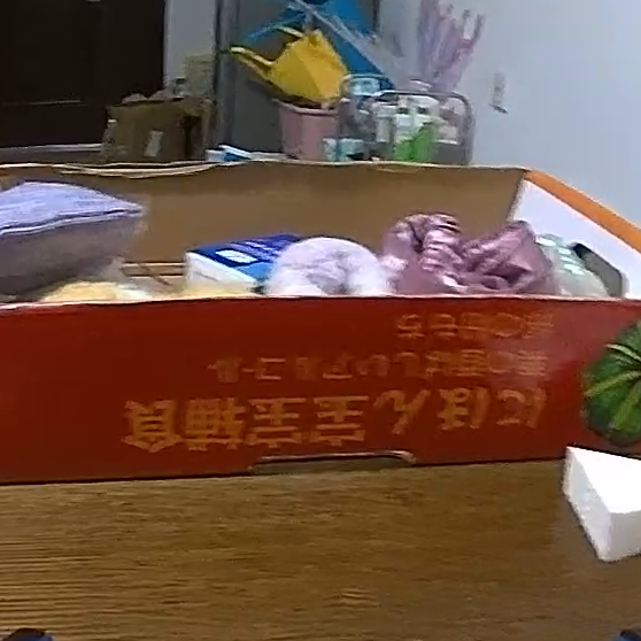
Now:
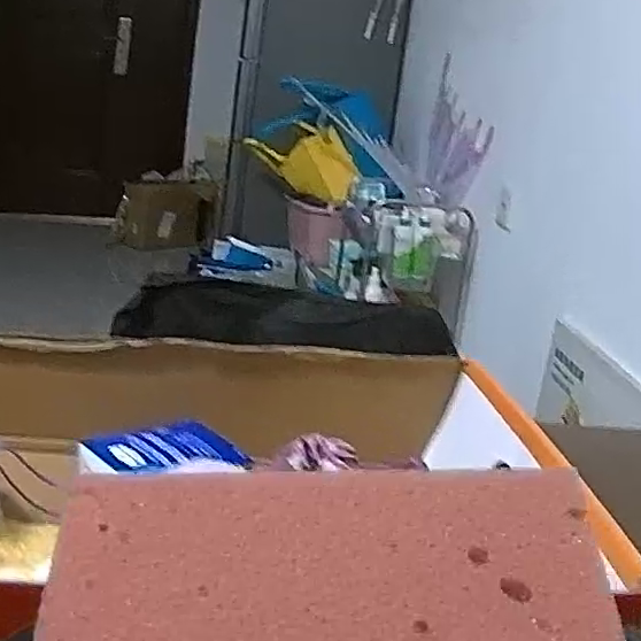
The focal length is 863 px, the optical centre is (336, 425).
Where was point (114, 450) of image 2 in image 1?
[223, 254]
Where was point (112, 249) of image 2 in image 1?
hidden
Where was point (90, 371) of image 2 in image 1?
[188, 193]
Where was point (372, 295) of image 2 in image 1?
hidden
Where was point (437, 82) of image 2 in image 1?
out of view
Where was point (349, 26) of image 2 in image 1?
out of view
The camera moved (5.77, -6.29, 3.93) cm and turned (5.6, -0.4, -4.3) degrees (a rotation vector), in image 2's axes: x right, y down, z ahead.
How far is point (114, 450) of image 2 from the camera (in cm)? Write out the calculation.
Match in image 1: (223, 254)
Lens distortion: small
With the camera's turn undone = (223, 254) rotated by (-5.6, 0.4, 4.3) degrees = (241, 333)
Shift in x = 241 − 114 = 127 px
Pixels from centre = 241 − 336 = -95 px
Depth = (focal length × move right − pixels from centre × move ahead) ÷ shift = (863 × 5.77 − (-95) × 3.93) ÷ 127 = (4979.51 − (-373.35)) ÷ 127 = 5352.86 ÷ 127 = 42.1 cm
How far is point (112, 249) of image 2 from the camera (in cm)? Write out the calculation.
Match in image 1: hidden, so can't triangulate
Estimated depth ≈ 399.7 cm
